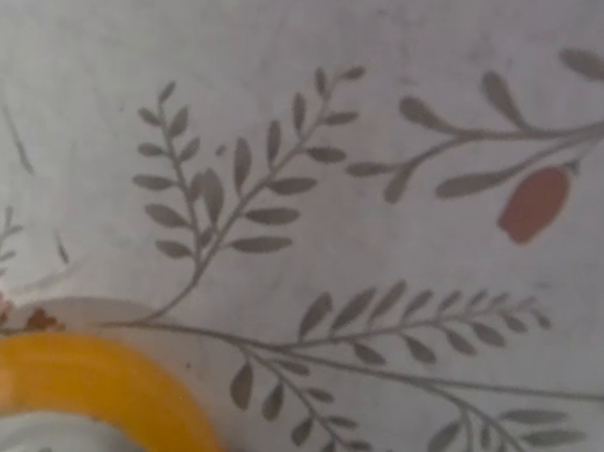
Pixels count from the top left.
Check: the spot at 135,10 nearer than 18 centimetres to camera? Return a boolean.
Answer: true
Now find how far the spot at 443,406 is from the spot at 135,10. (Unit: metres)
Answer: roughly 0.072 metres
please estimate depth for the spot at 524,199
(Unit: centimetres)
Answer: roughly 9.4 centimetres
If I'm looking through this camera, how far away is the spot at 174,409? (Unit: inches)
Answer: roughly 3.6 inches
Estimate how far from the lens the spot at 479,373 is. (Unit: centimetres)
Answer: roughly 10.3 centimetres
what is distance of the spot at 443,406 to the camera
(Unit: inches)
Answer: roughly 4.1 inches
